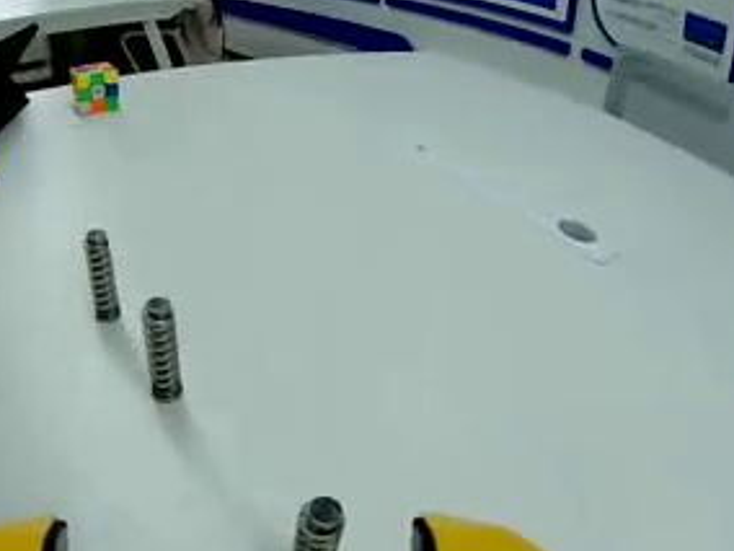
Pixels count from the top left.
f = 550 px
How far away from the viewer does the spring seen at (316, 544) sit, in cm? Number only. 16.3
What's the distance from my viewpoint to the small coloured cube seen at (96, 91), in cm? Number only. 60.1
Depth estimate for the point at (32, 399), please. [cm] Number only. 23.6
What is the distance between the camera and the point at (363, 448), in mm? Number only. 254
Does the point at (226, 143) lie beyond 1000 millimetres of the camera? No.
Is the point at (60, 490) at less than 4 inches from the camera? No.
